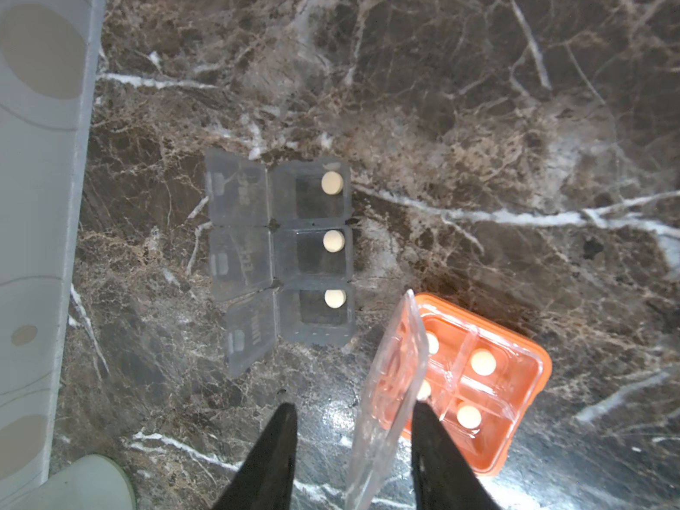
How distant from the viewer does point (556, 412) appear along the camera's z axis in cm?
13.8

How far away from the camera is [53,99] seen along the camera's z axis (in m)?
0.244

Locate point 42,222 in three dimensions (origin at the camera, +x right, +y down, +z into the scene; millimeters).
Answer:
(-256, -26, 261)

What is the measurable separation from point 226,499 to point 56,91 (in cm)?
32.4

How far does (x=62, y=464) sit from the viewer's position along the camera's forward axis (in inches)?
9.65

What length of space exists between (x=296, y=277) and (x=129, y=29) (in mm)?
185

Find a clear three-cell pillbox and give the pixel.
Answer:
[312, 253]

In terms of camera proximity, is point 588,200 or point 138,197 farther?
point 138,197

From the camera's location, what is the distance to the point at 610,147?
123mm

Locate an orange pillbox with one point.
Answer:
(487, 384)

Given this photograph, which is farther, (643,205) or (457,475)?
(643,205)

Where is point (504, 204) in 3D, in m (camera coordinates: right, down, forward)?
(0.080, -0.023, 0.137)

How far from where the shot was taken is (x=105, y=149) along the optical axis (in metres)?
0.205

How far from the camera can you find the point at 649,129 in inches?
4.68

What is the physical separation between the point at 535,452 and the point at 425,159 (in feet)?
0.490

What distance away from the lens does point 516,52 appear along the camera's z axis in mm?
131

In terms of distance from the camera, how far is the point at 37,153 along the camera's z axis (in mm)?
245

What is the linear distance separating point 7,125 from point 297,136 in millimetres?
231
